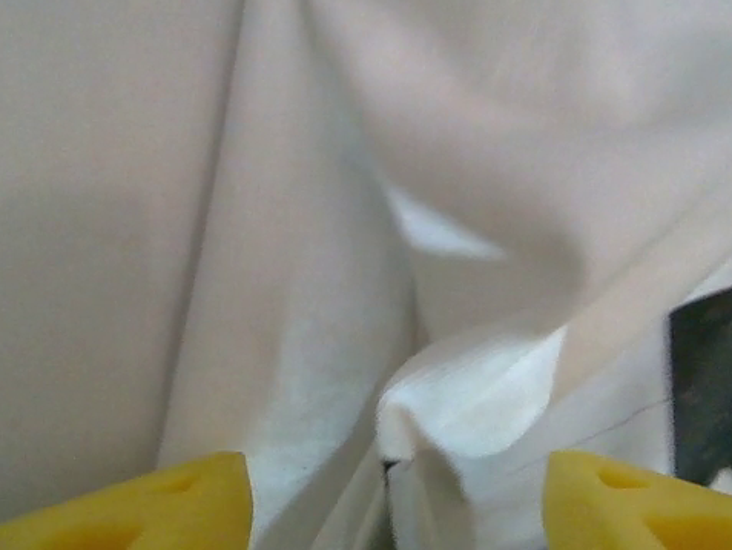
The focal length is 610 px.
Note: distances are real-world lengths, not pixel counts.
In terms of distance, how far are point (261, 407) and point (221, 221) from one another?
0.034 m

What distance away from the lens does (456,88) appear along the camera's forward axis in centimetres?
12.5

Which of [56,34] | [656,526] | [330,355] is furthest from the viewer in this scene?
[330,355]

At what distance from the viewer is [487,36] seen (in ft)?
0.425

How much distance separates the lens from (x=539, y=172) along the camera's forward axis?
130mm

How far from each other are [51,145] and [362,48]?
59 millimetres

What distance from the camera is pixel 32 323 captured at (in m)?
0.094

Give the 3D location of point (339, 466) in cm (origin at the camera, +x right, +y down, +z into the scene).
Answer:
(-0.5, 3.7, 11.7)

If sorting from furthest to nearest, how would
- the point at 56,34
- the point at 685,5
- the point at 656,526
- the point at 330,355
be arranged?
the point at 685,5 > the point at 330,355 > the point at 56,34 > the point at 656,526

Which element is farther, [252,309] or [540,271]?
[540,271]

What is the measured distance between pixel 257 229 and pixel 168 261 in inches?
0.64

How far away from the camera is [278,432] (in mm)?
111

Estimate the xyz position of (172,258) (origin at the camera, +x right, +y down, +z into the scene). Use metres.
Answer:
(-0.033, -0.003, 0.103)

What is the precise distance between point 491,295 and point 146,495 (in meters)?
0.079

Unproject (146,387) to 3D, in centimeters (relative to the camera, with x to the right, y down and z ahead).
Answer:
(-3.6, 1.9, 10.2)

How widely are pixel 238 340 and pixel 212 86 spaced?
0.045m

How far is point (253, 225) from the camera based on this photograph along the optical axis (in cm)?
10.9

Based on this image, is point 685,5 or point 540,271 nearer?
point 540,271

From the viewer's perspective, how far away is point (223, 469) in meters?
0.087

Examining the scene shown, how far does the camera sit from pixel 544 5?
13.5cm

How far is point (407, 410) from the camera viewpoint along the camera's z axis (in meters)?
0.112

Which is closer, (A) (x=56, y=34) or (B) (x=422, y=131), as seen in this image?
(A) (x=56, y=34)
